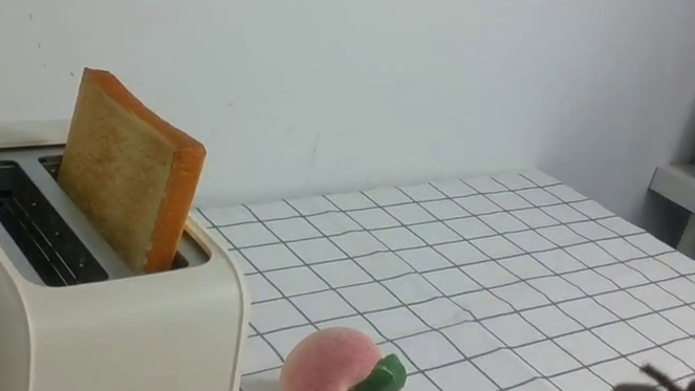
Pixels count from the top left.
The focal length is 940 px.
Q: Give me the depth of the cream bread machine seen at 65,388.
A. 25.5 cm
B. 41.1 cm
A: B.
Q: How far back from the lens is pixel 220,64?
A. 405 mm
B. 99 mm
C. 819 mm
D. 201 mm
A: C.
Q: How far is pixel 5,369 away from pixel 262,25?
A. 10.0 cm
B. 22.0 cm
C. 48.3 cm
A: C.
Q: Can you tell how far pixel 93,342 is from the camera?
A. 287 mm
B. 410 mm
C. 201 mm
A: B.
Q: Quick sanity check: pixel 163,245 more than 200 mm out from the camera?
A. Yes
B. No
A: A.
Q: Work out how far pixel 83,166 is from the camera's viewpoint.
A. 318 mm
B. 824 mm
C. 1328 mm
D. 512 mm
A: D.
